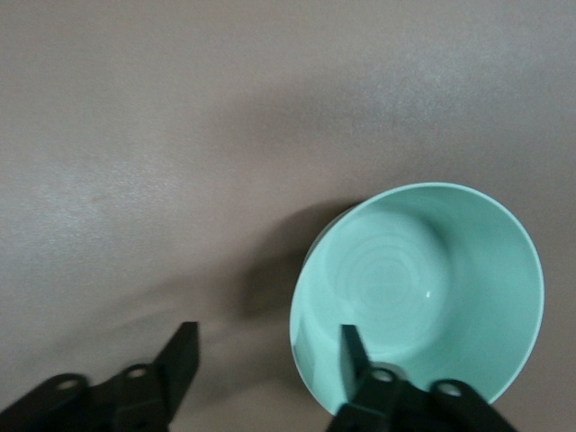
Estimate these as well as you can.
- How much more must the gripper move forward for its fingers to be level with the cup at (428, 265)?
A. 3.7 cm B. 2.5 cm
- A. 3.7 cm
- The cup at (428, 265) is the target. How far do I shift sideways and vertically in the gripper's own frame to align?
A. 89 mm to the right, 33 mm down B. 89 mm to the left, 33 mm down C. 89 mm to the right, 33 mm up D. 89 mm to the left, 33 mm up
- C. 89 mm to the right, 33 mm up
